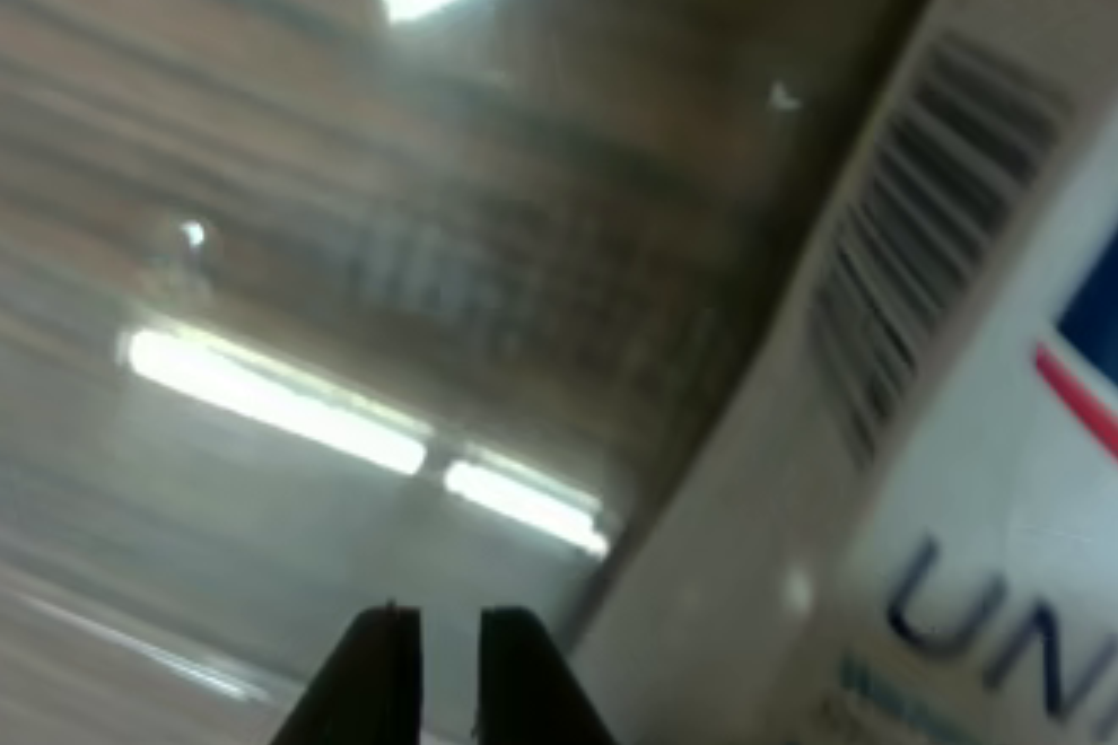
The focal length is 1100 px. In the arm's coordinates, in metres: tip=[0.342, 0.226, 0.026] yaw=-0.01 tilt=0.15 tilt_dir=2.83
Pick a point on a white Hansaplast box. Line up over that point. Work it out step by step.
White Hansaplast box: pixel (1062, 611)
Spot straight below the gripper: (474, 455)
Gap right in the image ≈ 0.045 m
Gap up in the image ≈ 0.017 m (as if seen from straight overhead; perspective puts the point's pixel below the landing spot)
Image right, in the arm's axes = (cos(yaw), sin(yaw)) = (cos(-0.01), sin(-0.01)) = (1.000, -0.010)
Image up, in the arm's axes = (-sin(yaw), cos(yaw)) = (0.010, 1.000)
Move = gap right * image right + gap up * image up = 0.045 * (1.000, -0.010) + 0.017 * (0.010, 1.000) = (0.045, 0.017) m
Target = tip + move = (0.342, 0.226) + (0.045, 0.017) = (0.387, 0.243) m
Distance to move = sqrt(0.045^2 + 0.017^2) = 0.048 m
Lined up to begin with (within 0.02 m)? 0.048 >= 0.02, so no
